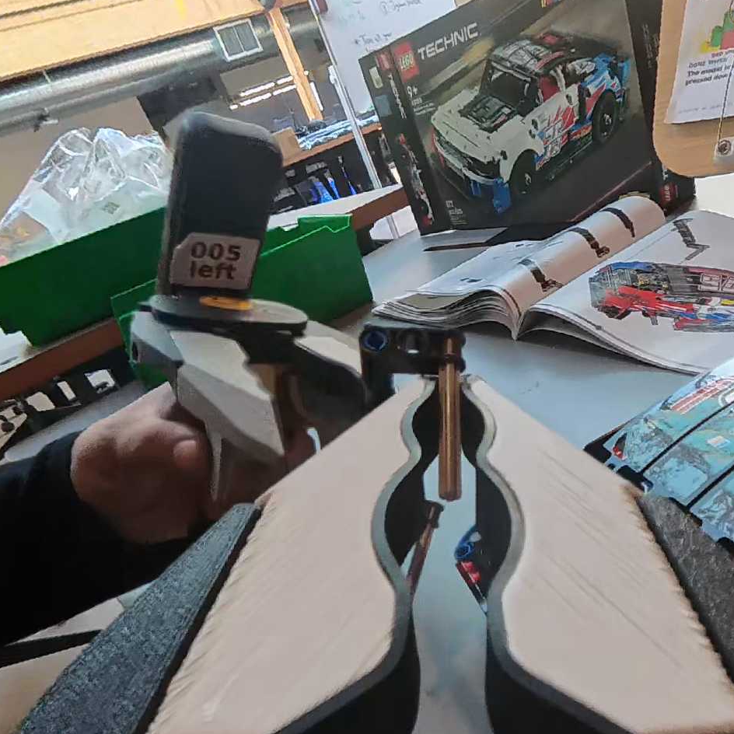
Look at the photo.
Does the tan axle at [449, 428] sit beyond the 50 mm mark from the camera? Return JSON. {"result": true}
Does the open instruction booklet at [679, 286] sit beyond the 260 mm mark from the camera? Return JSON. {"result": true}
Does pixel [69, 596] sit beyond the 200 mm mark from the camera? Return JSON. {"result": true}
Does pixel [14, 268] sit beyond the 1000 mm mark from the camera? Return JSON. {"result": false}
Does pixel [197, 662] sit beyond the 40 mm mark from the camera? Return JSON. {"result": true}
